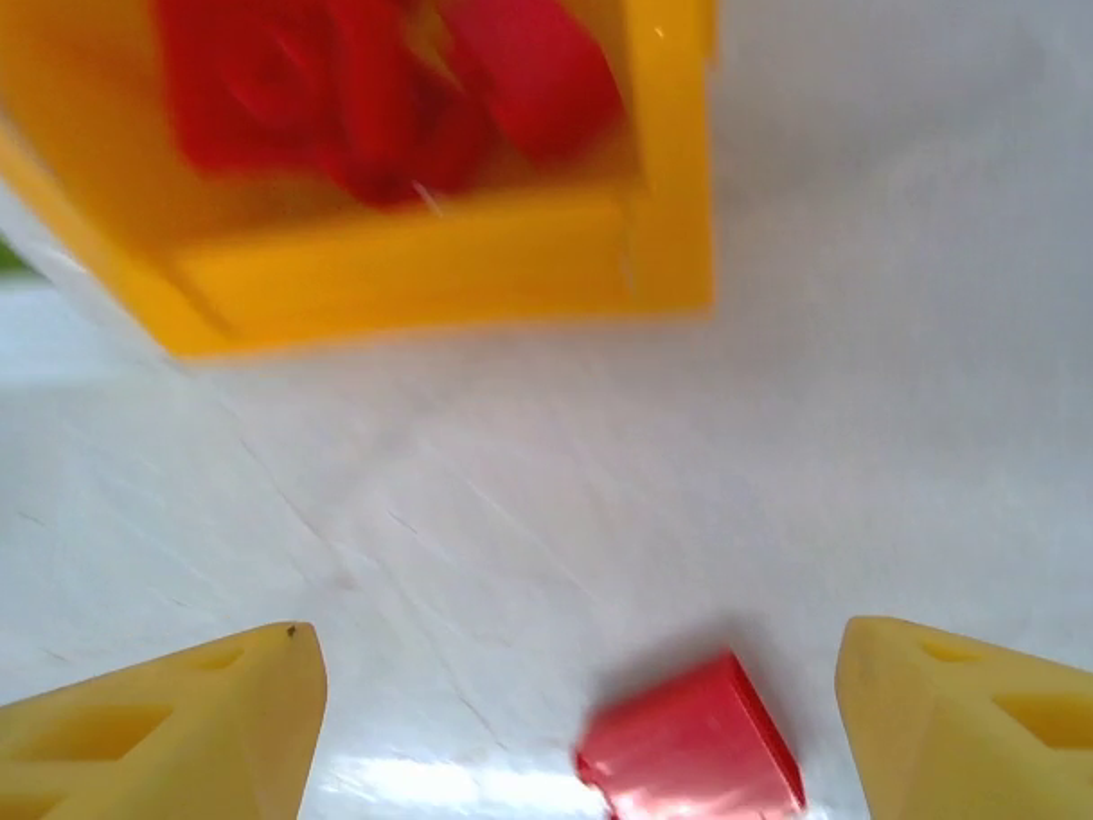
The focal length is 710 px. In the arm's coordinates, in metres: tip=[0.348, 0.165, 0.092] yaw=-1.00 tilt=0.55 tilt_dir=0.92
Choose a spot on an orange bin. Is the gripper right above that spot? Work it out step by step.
Orange bin: pixel (432, 272)
Going straight down, the gripper lands at: (643, 557)
Offset right in the image ≈ -0.033 m
Offset up in the image ≈ 0.061 m
Image right, in the arm's axes = (cos(yaw), sin(yaw)) = (cos(-1.00), sin(-1.00)) = (0.540, -0.841)
Image up, in the arm's axes = (-sin(yaw), cos(yaw)) = (0.841, 0.540)
Move = offset right × image right + offset up × image up = -0.033 × (0.540, -0.841) + 0.061 × (0.841, 0.540) = (0.033, 0.061) m
Target = tip + move = (0.348, 0.165) + (0.033, 0.061) = (0.381, 0.226) m
Distance to move = √(0.033² + 0.061²) = 0.069 m
Lined up (within 0.02 m)? 0.069 ≥ 0.02, so no
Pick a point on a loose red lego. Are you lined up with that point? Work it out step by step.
Loose red lego: pixel (691, 748)
Going straight down, the gripper lands at: (643, 557)
Offset right in the image ≈ 0.011 m
Offset up in the image ≈ -0.038 m
Image right, in the arm's axes = (cos(yaw), sin(yaw)) = (cos(-1.00), sin(-1.00)) = (0.540, -0.841)
Image up, in the arm's axes = (-sin(yaw), cos(yaw)) = (0.841, 0.540)
Move = offset right × image right + offset up × image up = 0.011 × (0.540, -0.841) + (-0.038) × (0.841, 0.540) = (-0.026, -0.030) m
Target = tip + move = (0.348, 0.165) + (-0.026, -0.030) = (0.322, 0.135) m
Distance to move = √((-0.026)² + (-0.030)²) = 0.040 m
Lined up (within 0.02 m)? 0.040 ≥ 0.02, so no
